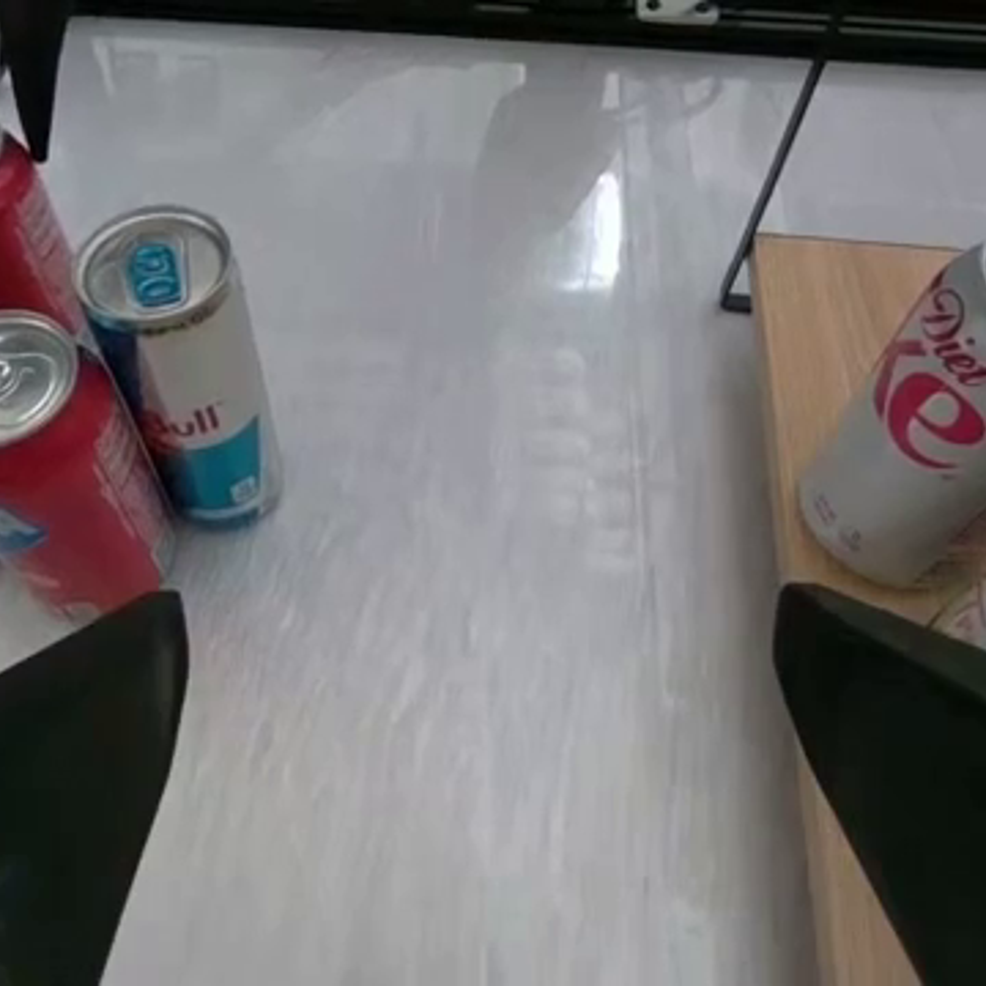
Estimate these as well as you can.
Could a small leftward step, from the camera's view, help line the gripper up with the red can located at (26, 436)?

Yes

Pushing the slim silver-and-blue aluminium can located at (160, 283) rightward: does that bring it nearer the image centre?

Yes

